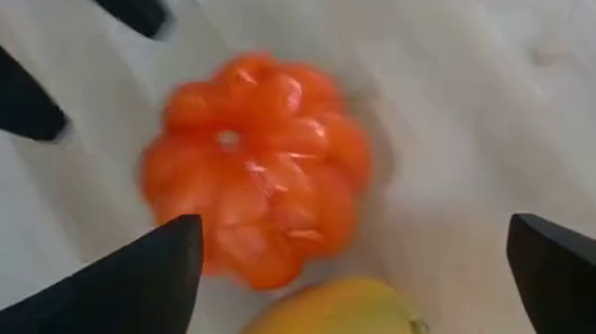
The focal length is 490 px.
Input: Measure how far point (486, 50) and point (495, 118) are from each other.
[A] 0.027 m [B] 0.014 m
Output: A
Input: Quick check: how far is point (173, 159) from point (454, 299)?
[A] 0.243 m [B] 0.116 m
Output: B
Input: What depth does the camera see point (454, 299) at?
[A] 0.127 m [B] 0.186 m
Output: B
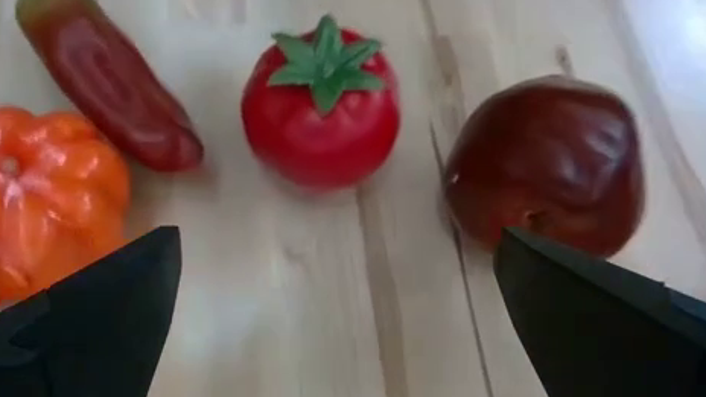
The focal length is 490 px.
Input: Measure how far point (143, 41) and the tomato at pixel (320, 107) are from each other.
[A] 0.198 m [B] 0.133 m
Output: B
Input: Quick check: how far is point (512, 183) from point (683, 195)?
[A] 0.133 m [B] 0.290 m
Output: A
Input: What depth does the camera see the tomato at pixel (320, 107) at?
[A] 0.082 m [B] 0.179 m [C] 0.391 m [D] 0.037 m
Output: B
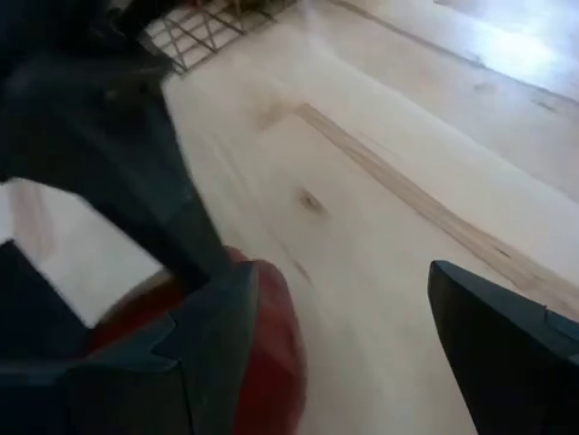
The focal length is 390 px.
Input: Measure how far point (518, 210) and point (524, 33) are from each other.
[A] 0.093 m [B] 0.142 m [C] 0.061 m [D] 0.040 m
Output: B
Input: Quick check: how far is point (376, 129) from point (121, 196)?
[A] 0.263 m [B] 0.102 m [C] 0.063 m [D] 0.164 m
Output: D
Input: What depth does the camera see point (380, 131) at?
[A] 0.965 m [B] 0.473 m [C] 0.114 m [D] 0.232 m
Output: D
